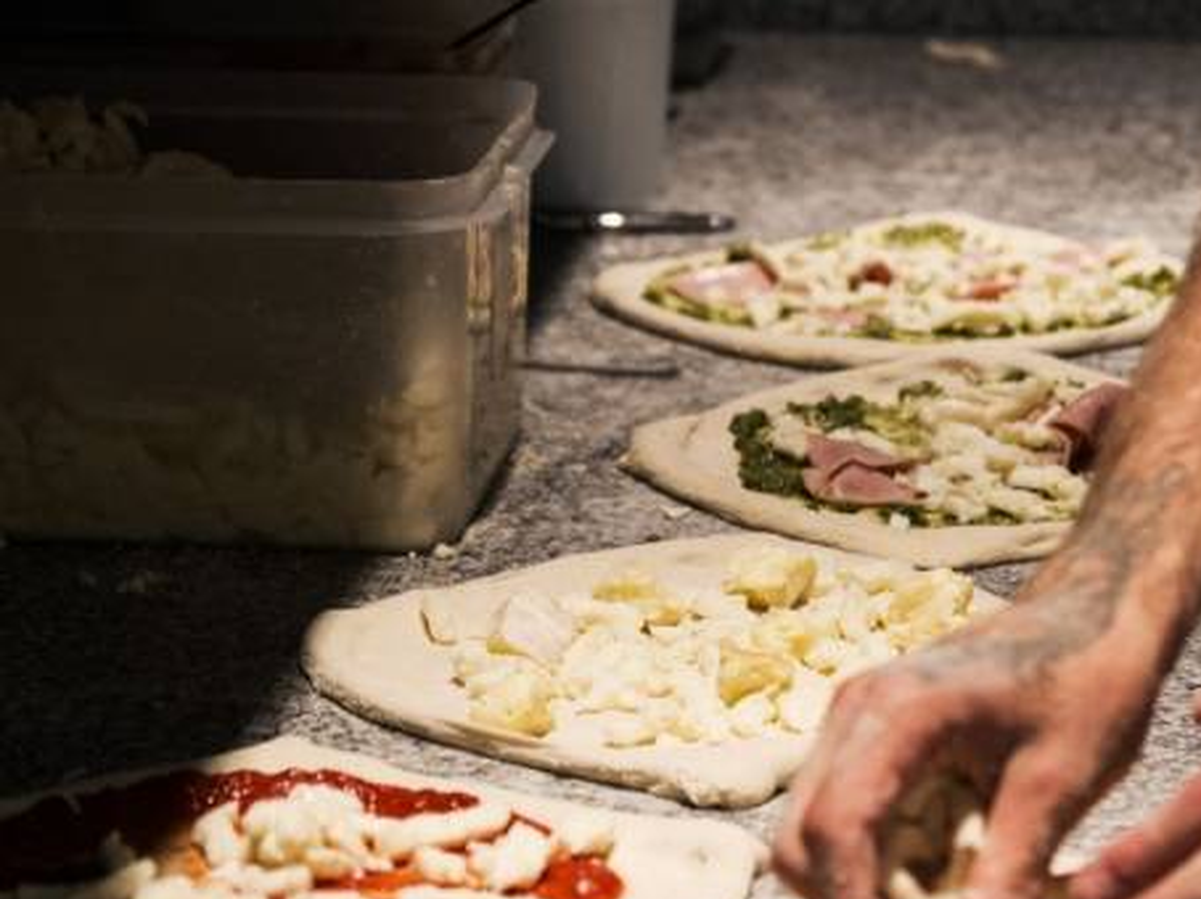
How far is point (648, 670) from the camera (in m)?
1.818
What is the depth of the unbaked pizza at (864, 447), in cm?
211.0
